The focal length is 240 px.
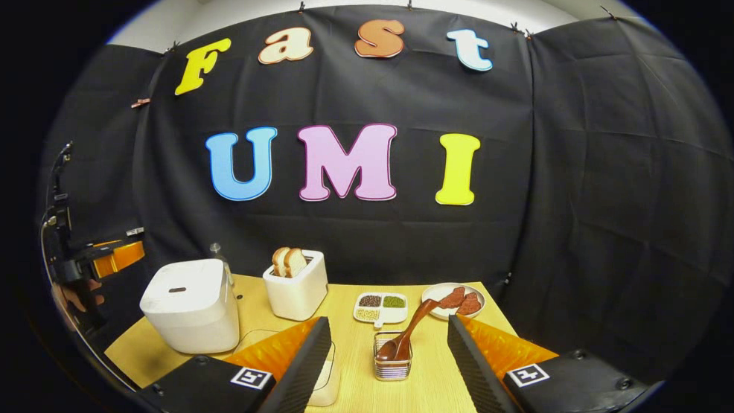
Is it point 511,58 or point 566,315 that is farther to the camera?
point 511,58

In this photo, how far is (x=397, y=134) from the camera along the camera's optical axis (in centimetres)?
83.7

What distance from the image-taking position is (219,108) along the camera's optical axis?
0.816 m

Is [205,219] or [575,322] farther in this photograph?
[205,219]

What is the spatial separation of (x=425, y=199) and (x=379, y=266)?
35.2 centimetres

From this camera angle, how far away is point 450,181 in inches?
33.76

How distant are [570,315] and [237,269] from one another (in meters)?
1.411

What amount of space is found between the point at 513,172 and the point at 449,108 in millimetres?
392

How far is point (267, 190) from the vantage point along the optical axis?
889 mm

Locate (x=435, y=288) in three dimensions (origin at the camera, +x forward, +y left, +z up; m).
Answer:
(0.733, -0.224, -0.310)

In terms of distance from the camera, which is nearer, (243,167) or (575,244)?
(575,244)

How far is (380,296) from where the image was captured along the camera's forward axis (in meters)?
0.720

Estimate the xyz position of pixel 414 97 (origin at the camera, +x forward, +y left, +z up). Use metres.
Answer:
(0.811, -0.170, 0.474)

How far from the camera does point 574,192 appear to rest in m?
0.630

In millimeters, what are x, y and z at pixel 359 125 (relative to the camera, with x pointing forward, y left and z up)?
(838, 30, 339)

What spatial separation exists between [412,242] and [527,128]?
2.465 feet

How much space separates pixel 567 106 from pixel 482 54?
1.466ft

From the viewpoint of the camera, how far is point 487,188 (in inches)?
33.63

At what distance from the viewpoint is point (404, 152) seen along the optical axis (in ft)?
2.779

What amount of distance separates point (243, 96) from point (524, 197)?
128.8 cm

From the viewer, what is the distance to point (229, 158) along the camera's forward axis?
86.0cm
